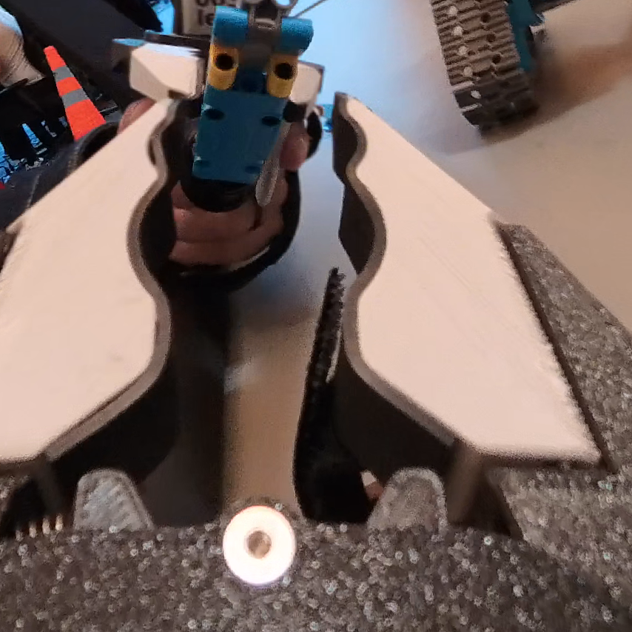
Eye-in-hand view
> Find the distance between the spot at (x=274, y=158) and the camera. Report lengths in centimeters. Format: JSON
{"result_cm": 22.0}
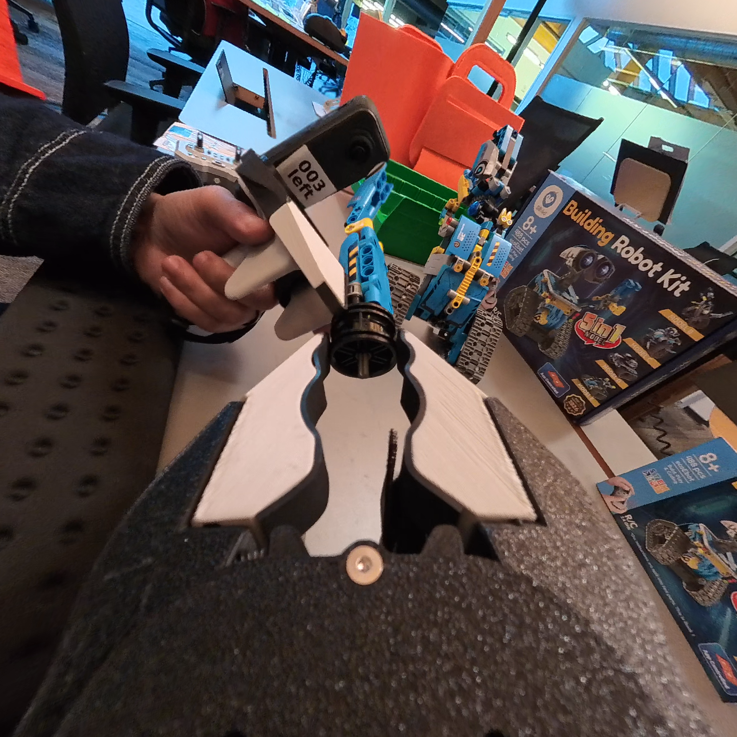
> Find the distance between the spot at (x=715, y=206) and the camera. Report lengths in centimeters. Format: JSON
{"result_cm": 293.5}
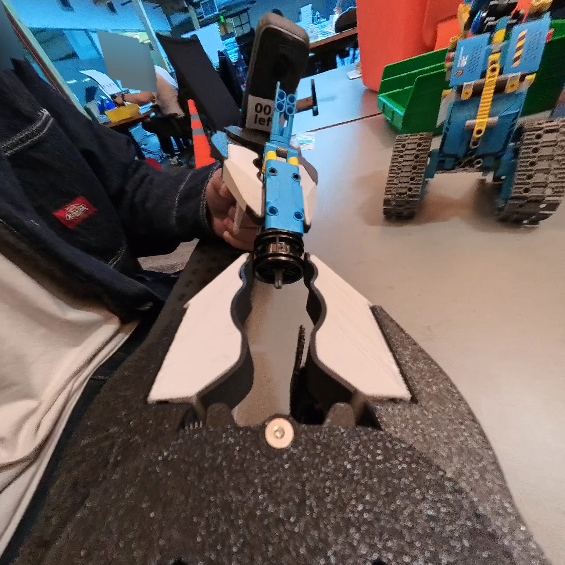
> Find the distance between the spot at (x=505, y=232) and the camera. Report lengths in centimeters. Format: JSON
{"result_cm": 25.1}
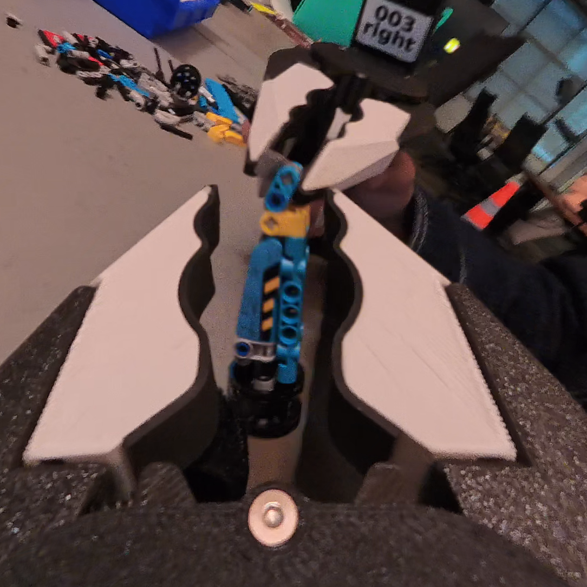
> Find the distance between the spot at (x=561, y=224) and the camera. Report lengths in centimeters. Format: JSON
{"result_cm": 348.7}
